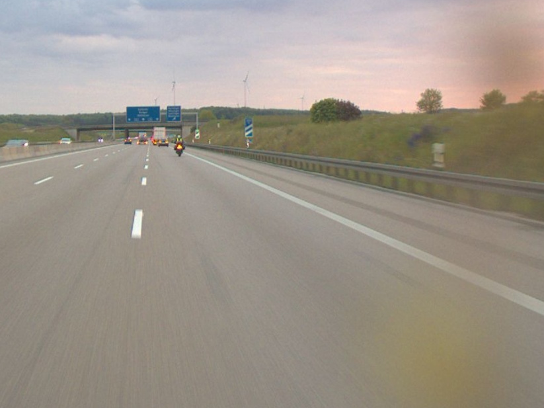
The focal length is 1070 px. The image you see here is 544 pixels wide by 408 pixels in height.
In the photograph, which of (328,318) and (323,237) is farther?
(323,237)

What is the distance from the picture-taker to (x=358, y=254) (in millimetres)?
14007

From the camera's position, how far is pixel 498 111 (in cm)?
3656

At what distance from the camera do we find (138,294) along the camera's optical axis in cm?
1014

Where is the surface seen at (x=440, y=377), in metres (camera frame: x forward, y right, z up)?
(6.94, 1.05, -1.03)

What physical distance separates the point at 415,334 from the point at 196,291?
2.66 m

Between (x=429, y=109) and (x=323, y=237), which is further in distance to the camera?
(x=429, y=109)

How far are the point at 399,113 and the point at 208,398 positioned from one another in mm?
46076

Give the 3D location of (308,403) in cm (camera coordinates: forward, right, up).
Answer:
(613, 20, -107)

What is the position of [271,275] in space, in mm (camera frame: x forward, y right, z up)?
(11745, -11, -738)

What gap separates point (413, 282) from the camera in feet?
37.4

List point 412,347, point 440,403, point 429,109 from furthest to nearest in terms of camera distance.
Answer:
point 429,109
point 412,347
point 440,403

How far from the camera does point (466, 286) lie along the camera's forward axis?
36.6 feet

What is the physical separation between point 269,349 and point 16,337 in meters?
1.90

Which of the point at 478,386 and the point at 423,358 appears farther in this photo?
the point at 423,358

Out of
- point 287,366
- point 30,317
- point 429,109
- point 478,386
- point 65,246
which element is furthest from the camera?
point 429,109

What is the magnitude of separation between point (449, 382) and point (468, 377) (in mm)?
246

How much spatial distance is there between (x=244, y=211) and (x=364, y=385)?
14.6 meters

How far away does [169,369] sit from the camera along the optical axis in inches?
274

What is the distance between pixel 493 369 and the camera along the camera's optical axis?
23.6 ft

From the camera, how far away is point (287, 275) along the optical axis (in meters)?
11.8

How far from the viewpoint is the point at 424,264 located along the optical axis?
42.9ft

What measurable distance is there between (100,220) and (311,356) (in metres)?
11.5
